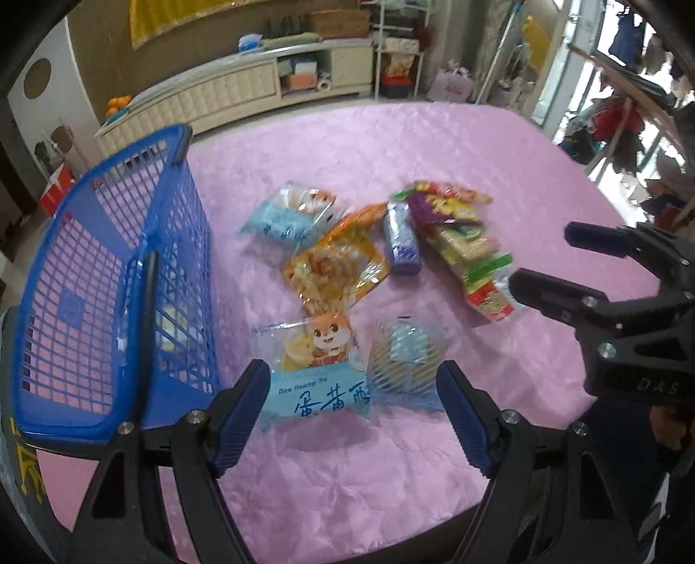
[request] Does reaching the light blue egg-yolk pastry packet at (317, 382) with the camera take a longer move than reaching the purple packet at (402, 239)?
(1) no
(2) yes
[reply] (1)
[request] If the purple packet at (402, 239) and the light blue egg-yolk pastry packet at (317, 382) were lined up directly in front of the lens without changing how far each is from it, which would stay fully visible, the light blue egg-yolk pastry packet at (317, 382) or the purple packet at (402, 239)?
(1) the purple packet
(2) the light blue egg-yolk pastry packet
[reply] (2)
